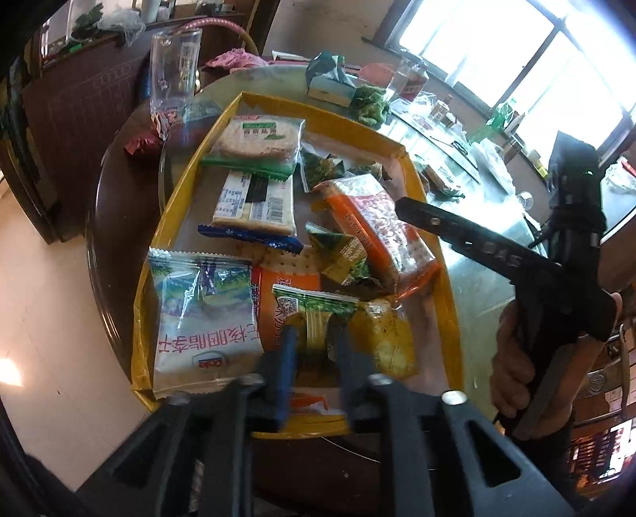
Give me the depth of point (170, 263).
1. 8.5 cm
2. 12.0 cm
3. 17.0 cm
2
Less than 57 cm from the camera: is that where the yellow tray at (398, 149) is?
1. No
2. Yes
2
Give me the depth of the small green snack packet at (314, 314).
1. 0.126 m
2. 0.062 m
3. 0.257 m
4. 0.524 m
1
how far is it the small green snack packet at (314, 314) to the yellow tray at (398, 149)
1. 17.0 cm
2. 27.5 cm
2
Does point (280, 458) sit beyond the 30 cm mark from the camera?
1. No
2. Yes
1
